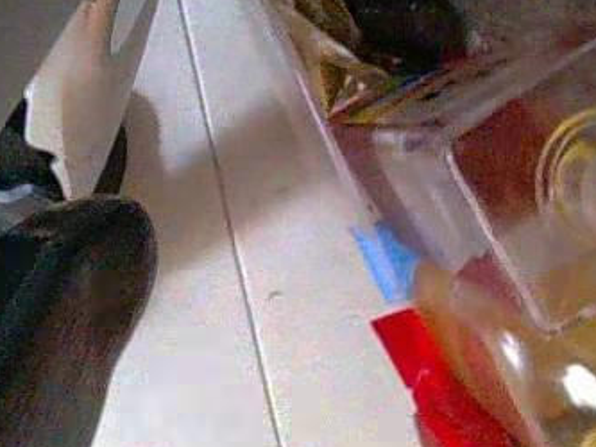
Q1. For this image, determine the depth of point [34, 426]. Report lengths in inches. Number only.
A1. 2.7

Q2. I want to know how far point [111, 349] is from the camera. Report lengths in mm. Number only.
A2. 89

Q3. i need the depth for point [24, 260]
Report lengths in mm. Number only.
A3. 74

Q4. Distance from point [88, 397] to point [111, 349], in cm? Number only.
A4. 0.8

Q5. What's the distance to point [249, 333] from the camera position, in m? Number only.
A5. 0.586

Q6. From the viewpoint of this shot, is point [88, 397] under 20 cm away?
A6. Yes.

